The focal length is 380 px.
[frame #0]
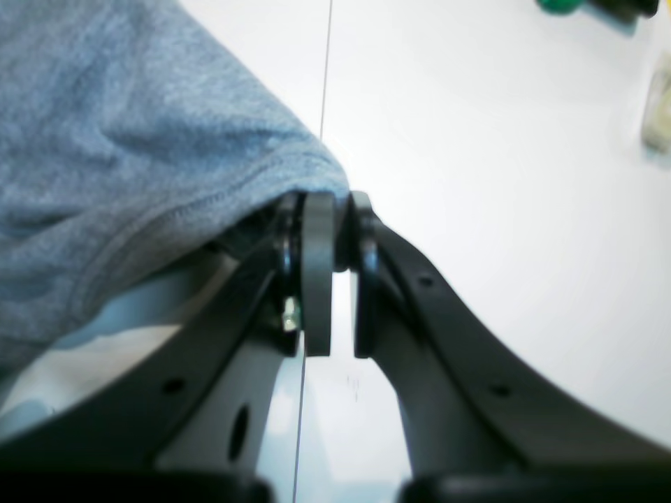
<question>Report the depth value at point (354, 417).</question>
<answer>25.0 centimeters</answer>
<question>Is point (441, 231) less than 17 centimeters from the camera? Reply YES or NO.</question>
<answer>NO</answer>
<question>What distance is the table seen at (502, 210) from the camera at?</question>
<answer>29.5 centimeters</answer>
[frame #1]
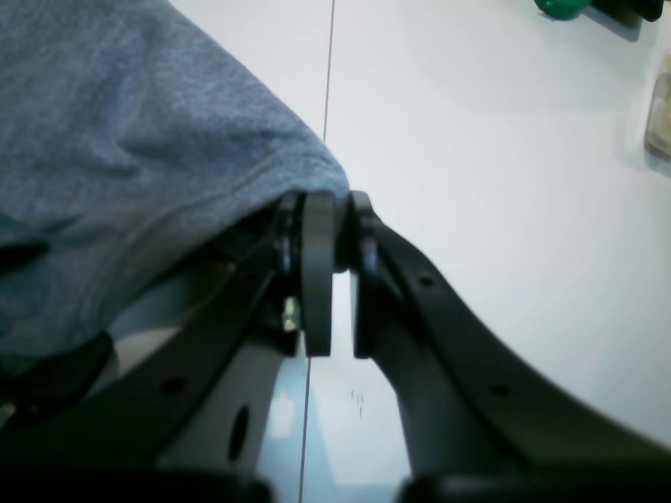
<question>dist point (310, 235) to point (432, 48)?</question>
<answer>27.8 centimeters</answer>
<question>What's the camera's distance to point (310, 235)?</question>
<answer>9.4 centimeters</answer>
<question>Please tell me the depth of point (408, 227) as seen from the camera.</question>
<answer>27.9 centimeters</answer>
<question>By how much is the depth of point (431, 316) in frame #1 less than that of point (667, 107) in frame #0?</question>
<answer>25.3 centimeters</answer>
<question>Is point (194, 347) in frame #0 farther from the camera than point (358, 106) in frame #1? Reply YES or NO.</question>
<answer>NO</answer>
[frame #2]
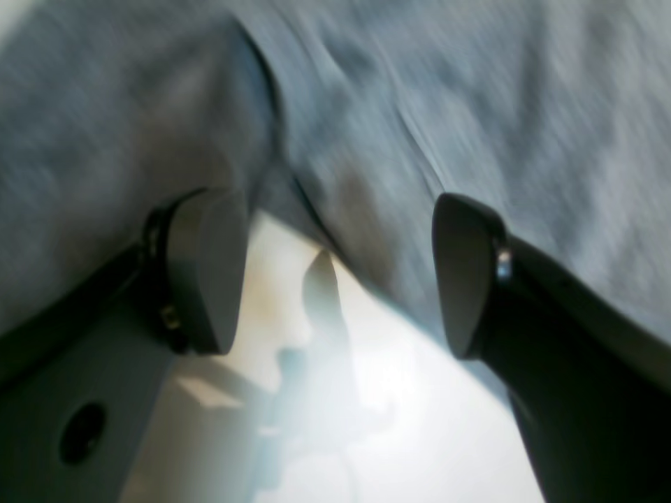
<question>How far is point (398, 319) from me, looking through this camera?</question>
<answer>19.6 centimeters</answer>
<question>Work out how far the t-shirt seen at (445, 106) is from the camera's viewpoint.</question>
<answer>20.1 centimeters</answer>
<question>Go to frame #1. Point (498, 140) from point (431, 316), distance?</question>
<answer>28.1 centimeters</answer>
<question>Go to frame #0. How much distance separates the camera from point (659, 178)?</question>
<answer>33.7 centimeters</answer>
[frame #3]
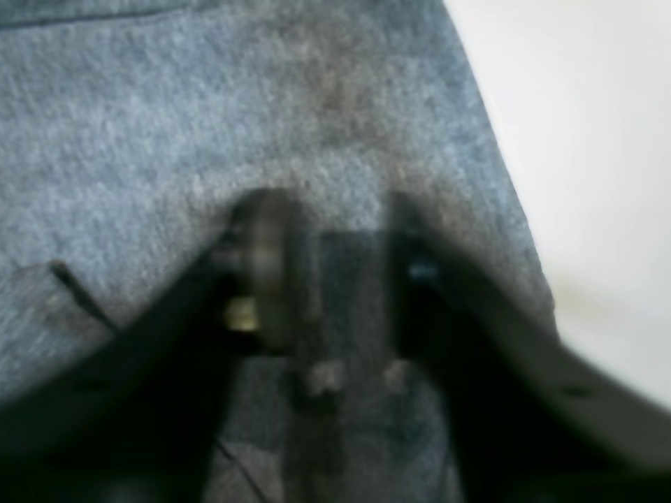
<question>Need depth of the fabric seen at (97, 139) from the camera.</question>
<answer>12.4 centimeters</answer>
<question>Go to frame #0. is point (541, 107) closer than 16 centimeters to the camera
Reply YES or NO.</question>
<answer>NO</answer>
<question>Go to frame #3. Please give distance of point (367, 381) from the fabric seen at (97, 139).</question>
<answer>11.6 centimeters</answer>
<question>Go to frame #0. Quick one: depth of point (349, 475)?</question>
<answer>24.1 centimeters</answer>
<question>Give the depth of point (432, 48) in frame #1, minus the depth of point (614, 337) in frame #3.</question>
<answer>16.6 centimeters</answer>
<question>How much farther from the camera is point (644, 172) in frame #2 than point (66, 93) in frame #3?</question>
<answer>9.2 centimeters</answer>
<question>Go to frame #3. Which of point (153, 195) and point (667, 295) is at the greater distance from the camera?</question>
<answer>point (667, 295)</answer>
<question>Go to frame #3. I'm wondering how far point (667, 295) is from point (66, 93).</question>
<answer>21.9 centimeters</answer>
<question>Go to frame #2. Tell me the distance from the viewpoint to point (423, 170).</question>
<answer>19.8 centimeters</answer>
